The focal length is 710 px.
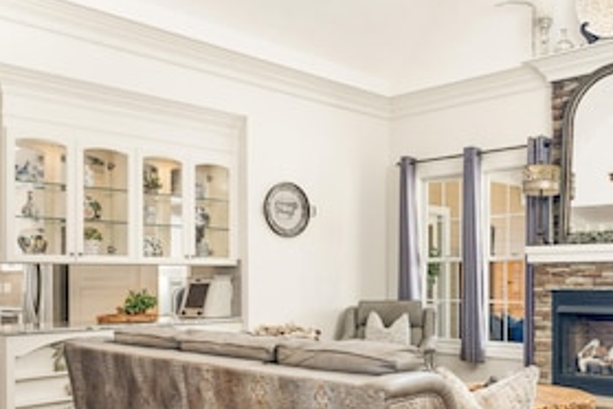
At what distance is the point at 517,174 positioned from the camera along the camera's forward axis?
6.46 metres

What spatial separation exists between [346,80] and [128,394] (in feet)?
15.0

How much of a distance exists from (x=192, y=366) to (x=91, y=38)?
3.59 meters

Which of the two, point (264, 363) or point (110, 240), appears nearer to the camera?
point (264, 363)

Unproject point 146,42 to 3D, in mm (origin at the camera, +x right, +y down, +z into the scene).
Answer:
(-1152, -1184, 5848)

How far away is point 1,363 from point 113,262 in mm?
1026

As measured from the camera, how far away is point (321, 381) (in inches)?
83.9

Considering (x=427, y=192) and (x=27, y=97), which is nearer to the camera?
(x=27, y=97)

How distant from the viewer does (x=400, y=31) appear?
23.2 feet

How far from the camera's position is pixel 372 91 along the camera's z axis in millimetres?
7247

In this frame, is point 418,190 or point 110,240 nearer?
point 110,240

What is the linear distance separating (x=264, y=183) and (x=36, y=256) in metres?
1.95

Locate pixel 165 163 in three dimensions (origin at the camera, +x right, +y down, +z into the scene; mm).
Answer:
(-1079, -300, 6084)

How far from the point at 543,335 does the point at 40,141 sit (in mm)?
4026

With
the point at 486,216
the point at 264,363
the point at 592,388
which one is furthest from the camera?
the point at 486,216

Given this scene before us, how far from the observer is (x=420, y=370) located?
210cm

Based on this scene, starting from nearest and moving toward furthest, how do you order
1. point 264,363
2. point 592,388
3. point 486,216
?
point 264,363, point 592,388, point 486,216

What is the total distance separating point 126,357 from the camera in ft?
10.0

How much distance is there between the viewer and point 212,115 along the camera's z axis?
6.29 m

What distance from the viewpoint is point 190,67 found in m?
6.11

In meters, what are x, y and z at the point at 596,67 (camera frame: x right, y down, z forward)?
(2.30, -1.10, 5.52)

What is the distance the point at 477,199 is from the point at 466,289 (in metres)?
0.83

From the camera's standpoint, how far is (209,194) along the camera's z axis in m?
6.39
